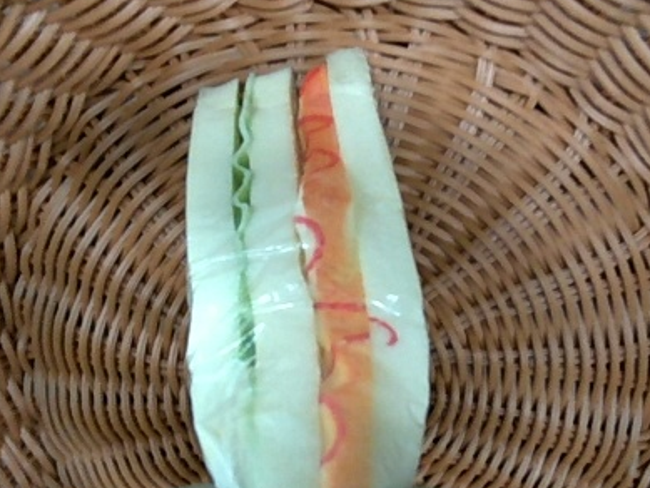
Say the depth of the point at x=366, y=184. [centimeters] approximately 14.9cm
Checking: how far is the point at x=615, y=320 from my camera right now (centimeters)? approximately 20.0cm
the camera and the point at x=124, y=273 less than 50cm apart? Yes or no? yes
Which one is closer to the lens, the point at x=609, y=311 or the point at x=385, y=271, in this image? the point at x=385, y=271
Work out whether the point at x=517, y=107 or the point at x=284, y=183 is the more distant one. the point at x=517, y=107
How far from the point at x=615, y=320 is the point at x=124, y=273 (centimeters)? approximately 15.7cm
